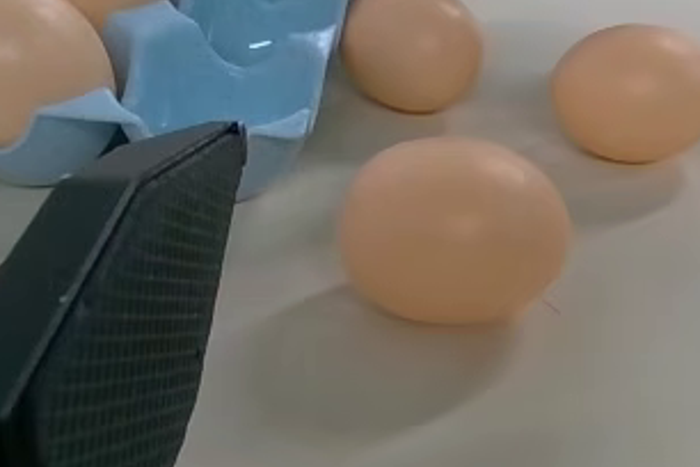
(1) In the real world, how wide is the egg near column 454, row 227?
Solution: Looks like 0.049 m.
